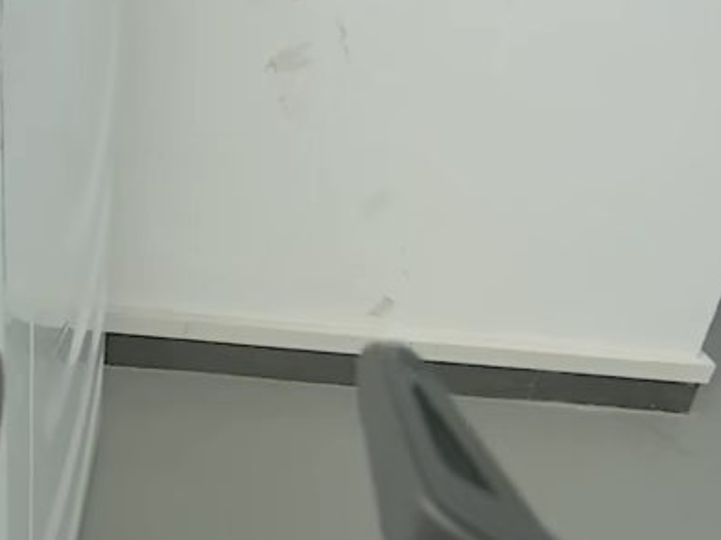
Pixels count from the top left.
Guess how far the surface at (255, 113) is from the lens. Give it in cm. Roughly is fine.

94 cm

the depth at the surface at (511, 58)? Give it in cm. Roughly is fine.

95 cm

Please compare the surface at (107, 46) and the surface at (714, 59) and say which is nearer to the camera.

the surface at (107, 46)

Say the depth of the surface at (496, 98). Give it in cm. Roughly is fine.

96 cm

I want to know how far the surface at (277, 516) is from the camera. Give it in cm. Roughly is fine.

86 cm

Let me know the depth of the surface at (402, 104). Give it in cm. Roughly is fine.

95 cm

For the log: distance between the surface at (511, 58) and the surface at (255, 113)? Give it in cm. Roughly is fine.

25 cm

